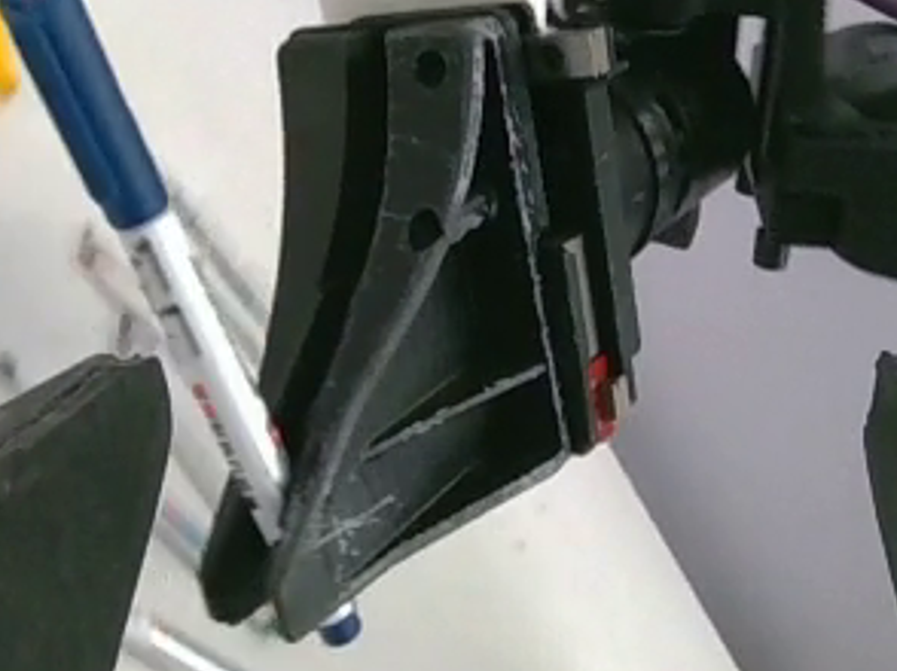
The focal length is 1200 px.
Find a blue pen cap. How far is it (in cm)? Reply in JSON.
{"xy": [53, 28], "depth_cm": 17.9}
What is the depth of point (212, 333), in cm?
20.9
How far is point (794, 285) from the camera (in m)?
0.813
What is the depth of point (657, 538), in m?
0.784
